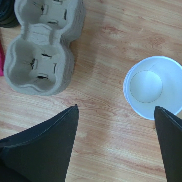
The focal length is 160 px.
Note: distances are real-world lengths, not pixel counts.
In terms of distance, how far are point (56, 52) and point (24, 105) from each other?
16.8 centimetres

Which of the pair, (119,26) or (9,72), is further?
(119,26)

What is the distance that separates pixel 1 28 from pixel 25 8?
14.3 cm

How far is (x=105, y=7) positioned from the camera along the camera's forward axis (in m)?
0.38

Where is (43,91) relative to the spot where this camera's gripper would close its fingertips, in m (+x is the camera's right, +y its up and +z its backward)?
(-0.105, 0.015, -0.157)

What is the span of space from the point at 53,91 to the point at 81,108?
0.12 metres

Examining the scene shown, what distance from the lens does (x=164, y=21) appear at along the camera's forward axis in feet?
1.19

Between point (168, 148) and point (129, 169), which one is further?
point (129, 169)

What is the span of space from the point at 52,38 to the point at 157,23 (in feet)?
0.79

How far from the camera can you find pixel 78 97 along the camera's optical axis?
0.40 meters

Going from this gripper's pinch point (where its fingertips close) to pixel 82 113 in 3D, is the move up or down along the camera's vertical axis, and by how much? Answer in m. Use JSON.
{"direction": "down", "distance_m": 0.037}

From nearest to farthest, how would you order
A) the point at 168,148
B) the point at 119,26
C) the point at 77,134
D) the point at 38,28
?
the point at 168,148 → the point at 38,28 → the point at 119,26 → the point at 77,134

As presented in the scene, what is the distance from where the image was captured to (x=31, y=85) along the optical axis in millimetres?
309

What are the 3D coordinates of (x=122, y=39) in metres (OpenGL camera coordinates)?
(0.075, 0.122, -0.378)

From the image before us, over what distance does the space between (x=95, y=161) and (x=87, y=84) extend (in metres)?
0.19

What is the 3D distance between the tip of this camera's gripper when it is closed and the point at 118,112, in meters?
0.25

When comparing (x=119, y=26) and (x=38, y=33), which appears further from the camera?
(x=119, y=26)

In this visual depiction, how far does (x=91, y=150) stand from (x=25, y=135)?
343 millimetres

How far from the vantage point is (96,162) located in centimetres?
40.6

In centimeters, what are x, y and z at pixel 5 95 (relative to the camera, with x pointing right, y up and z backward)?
(-20.1, -1.1, -42.3)

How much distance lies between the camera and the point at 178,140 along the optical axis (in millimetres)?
85

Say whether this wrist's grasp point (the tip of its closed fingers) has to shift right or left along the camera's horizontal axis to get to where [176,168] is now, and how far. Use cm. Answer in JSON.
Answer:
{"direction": "right", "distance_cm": 2.7}

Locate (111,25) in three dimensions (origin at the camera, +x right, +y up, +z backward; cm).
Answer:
(4.9, 15.3, -37.9)

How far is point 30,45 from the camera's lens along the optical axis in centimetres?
32.2

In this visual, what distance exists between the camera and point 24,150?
0.07m

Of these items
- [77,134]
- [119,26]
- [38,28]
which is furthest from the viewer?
[77,134]

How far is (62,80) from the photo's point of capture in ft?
0.98
